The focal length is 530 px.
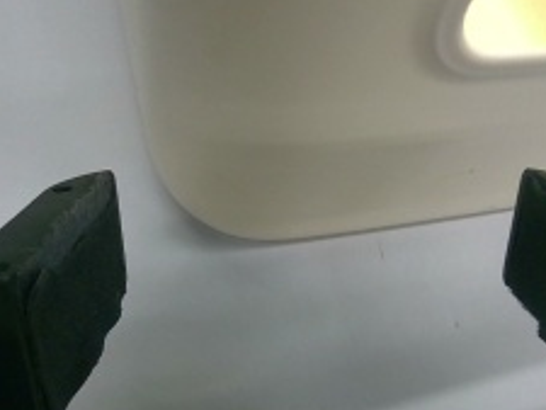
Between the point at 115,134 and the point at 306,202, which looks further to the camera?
the point at 115,134

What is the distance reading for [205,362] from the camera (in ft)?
0.47

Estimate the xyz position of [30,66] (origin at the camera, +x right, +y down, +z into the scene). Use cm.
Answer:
(-8.3, -4.7, 18.1)

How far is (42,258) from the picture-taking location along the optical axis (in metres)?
0.07

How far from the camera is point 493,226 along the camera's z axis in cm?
18.2

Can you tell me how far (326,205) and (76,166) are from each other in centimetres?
8.1

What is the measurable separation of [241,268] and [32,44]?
0.359 ft

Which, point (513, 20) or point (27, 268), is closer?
point (27, 268)

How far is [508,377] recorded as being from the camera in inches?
6.09

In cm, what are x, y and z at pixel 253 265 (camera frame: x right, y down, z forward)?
(-0.6, 1.8, 15.9)

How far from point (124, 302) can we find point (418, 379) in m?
0.09

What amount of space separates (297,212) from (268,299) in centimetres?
3.1

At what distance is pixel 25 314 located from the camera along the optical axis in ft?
0.23

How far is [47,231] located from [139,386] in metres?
0.07

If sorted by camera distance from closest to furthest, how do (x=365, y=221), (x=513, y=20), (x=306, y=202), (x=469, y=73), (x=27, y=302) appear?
1. (x=27, y=302)
2. (x=469, y=73)
3. (x=306, y=202)
4. (x=365, y=221)
5. (x=513, y=20)

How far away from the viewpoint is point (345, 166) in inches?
4.69

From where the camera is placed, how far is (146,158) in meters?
0.17

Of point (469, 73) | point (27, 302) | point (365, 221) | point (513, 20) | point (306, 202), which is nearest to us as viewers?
point (27, 302)

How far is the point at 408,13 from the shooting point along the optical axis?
7.8 cm

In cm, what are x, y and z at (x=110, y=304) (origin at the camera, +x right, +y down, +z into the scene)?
(-2.9, 1.8, 9.5)

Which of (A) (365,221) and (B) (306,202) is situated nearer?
(B) (306,202)

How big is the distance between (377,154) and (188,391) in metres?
0.08

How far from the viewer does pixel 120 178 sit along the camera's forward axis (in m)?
0.17
